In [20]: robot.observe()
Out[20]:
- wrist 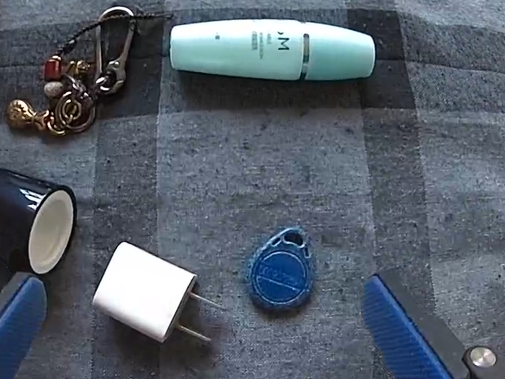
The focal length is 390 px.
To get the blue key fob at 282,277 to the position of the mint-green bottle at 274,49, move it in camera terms 0.002 metres to the left, 0.090 metres up and 0.007 metres forward.
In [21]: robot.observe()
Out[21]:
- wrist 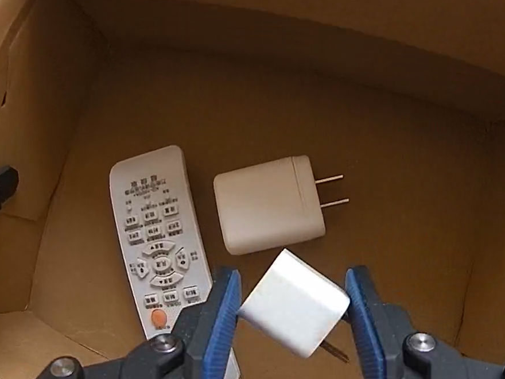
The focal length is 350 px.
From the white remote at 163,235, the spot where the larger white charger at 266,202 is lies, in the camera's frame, 0.056 metres to the right, 0.018 metres up and 0.004 metres back.
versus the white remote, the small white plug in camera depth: closer
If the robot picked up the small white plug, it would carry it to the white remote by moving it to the left in the frame.
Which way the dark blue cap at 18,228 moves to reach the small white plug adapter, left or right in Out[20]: right.
